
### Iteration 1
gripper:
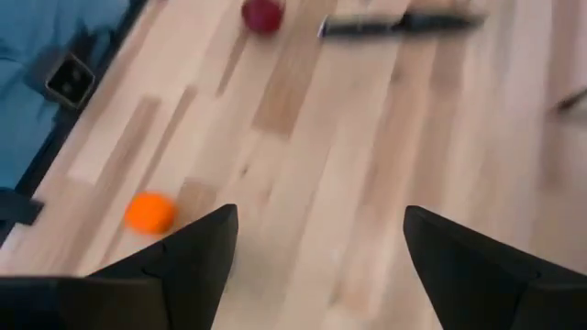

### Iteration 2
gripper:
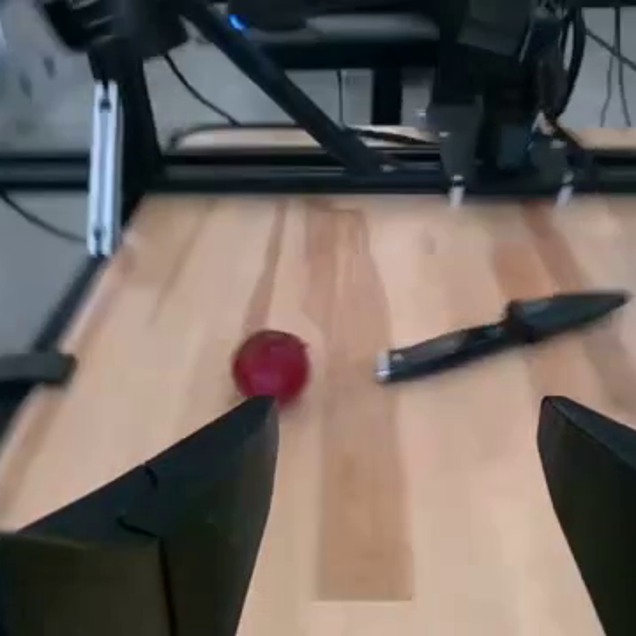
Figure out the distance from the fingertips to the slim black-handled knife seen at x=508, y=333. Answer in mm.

298 millimeters

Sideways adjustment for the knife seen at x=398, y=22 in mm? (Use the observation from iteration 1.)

115 millimeters right

